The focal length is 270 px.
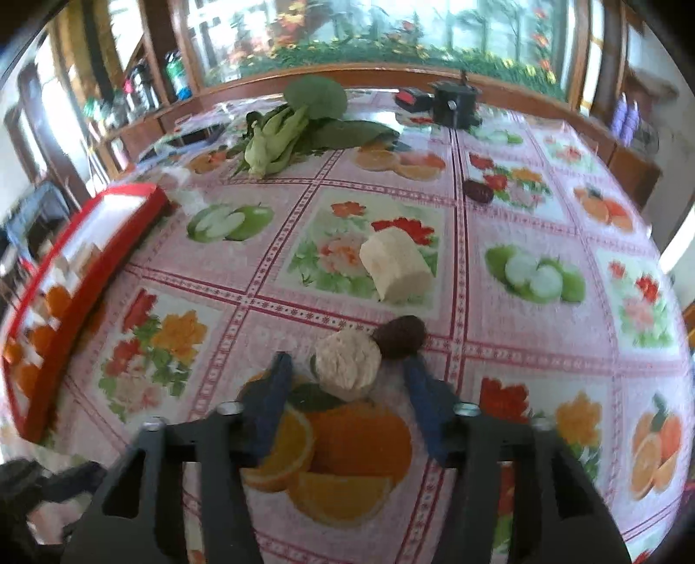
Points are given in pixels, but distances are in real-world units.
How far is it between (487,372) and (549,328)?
0.054 m

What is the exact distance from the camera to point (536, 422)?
62mm

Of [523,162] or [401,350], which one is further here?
[523,162]

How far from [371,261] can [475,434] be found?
98mm

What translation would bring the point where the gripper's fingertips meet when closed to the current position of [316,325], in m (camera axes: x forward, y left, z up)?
(0.011, 0.016, 0.018)

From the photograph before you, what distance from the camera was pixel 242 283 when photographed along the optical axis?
0.523ft

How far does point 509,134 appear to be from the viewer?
27.3cm

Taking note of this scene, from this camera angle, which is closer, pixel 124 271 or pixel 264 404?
pixel 264 404

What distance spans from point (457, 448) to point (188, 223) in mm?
247

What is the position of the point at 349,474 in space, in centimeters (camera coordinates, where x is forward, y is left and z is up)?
(9.7, -0.2, -8.1)

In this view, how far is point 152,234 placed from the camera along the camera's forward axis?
20.6cm

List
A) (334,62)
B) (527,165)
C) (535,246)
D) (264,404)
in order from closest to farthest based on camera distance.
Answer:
(264,404) → (535,246) → (527,165) → (334,62)

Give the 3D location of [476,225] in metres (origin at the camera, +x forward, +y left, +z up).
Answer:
(0.176, -0.096, 0.047)

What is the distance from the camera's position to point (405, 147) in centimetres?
24.9

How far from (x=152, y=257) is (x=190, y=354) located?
11.4 cm

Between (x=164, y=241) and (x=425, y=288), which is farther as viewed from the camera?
(x=164, y=241)

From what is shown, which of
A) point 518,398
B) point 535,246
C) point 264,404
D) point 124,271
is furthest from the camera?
point 124,271

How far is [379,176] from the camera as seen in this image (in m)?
0.216

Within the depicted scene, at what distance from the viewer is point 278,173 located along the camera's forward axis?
233 millimetres

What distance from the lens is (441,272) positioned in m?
0.154

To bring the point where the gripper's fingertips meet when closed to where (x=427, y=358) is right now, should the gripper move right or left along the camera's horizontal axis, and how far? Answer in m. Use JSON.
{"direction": "right", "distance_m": 0.039}

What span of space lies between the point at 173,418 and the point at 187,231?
6.07 inches

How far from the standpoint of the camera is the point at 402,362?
0.404 ft

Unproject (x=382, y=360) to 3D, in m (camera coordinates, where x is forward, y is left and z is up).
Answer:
(0.126, -0.018, -0.035)

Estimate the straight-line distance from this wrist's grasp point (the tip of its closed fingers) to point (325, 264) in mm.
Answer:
63

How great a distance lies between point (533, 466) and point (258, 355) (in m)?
0.130

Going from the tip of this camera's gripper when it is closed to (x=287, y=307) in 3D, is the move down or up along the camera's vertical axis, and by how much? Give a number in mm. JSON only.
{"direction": "up", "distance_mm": 26}
